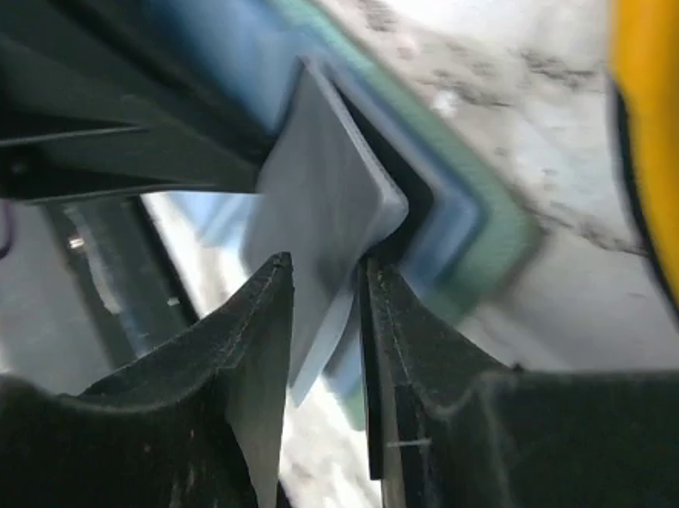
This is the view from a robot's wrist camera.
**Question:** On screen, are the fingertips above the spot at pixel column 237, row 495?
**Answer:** Yes.

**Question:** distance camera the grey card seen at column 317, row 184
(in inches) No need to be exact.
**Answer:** About 6 inches.

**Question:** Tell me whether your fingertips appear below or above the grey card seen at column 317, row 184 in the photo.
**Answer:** Below.

